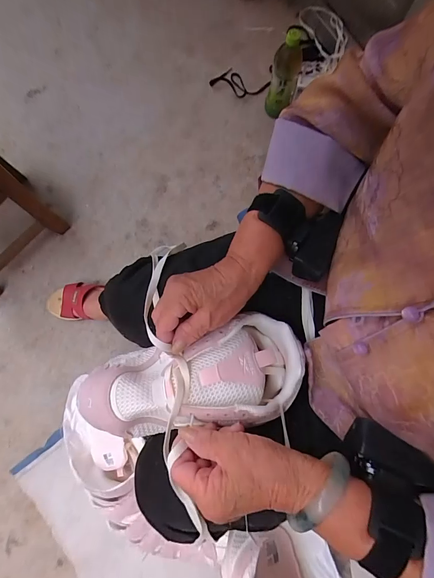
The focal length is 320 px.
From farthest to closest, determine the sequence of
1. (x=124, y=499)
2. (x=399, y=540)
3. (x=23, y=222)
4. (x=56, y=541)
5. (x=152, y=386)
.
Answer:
(x=23, y=222) → (x=56, y=541) → (x=124, y=499) → (x=152, y=386) → (x=399, y=540)

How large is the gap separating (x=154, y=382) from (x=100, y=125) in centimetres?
92.7

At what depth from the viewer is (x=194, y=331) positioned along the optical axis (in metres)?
0.304

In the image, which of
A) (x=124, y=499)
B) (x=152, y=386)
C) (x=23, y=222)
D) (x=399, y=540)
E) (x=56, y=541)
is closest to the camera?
(x=399, y=540)

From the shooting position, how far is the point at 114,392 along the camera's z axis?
0.309 metres

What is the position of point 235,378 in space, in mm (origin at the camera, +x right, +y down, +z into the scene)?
(18, 88, 311)

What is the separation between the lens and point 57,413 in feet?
2.439

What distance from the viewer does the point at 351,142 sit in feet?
0.951

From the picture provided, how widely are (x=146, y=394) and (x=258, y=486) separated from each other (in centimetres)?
13.2

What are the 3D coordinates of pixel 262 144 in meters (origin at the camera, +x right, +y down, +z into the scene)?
(0.131, -0.421, 0.919)

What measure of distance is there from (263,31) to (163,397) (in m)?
1.182

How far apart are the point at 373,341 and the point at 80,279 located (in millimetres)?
744

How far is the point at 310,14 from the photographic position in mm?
1042

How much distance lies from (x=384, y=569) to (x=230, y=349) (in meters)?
0.196

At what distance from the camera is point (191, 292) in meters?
0.288

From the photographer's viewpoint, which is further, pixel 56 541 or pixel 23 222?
pixel 23 222

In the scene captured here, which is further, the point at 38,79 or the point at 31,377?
the point at 38,79

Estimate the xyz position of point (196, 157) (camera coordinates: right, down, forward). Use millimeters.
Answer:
(-58, -368, 887)

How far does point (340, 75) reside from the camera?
273 millimetres

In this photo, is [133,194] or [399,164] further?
[133,194]

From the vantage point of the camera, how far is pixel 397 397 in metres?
0.226

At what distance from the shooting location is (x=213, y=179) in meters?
0.882

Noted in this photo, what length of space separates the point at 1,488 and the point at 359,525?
79.9cm
